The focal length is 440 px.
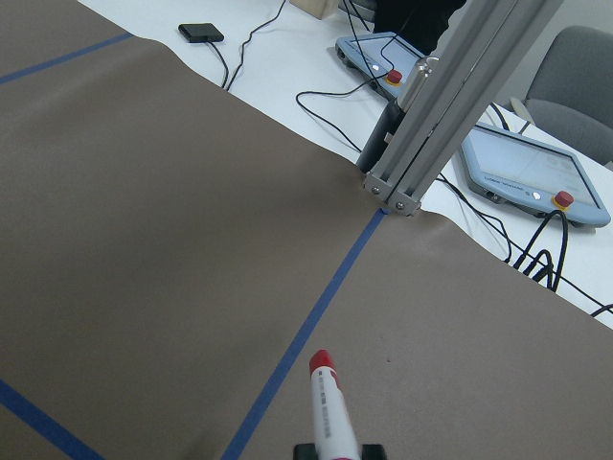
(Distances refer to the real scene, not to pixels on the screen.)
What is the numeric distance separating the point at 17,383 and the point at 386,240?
1.142 ft

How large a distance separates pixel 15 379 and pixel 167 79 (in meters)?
0.383

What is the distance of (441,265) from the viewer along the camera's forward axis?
484 mm

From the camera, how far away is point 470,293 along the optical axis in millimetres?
472

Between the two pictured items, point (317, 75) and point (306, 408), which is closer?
point (306, 408)

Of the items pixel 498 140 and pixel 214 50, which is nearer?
pixel 214 50

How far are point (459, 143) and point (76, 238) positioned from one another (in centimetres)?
36.3

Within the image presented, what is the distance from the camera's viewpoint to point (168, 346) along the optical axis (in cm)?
32.9

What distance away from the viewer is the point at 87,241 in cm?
36.4

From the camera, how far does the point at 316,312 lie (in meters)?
0.393

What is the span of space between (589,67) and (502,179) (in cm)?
104.3

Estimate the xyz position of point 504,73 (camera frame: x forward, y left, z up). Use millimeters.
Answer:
(392, -175, 140)

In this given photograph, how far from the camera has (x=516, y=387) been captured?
411 millimetres

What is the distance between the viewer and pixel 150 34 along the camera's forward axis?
2.609ft

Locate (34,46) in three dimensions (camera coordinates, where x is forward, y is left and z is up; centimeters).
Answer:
(50.2, 30.9, 21.0)

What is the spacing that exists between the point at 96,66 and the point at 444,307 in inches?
18.58

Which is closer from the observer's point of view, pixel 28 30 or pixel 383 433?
pixel 383 433

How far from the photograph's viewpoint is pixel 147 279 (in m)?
0.360

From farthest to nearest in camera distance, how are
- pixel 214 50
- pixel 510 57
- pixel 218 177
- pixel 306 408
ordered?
pixel 214 50, pixel 218 177, pixel 510 57, pixel 306 408

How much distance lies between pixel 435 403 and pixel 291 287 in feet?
0.513

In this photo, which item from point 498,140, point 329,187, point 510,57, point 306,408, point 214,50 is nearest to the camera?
point 306,408

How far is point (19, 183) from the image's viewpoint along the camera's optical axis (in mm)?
379

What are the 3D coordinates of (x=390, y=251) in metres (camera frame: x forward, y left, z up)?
(0.474, -0.089, -0.021)
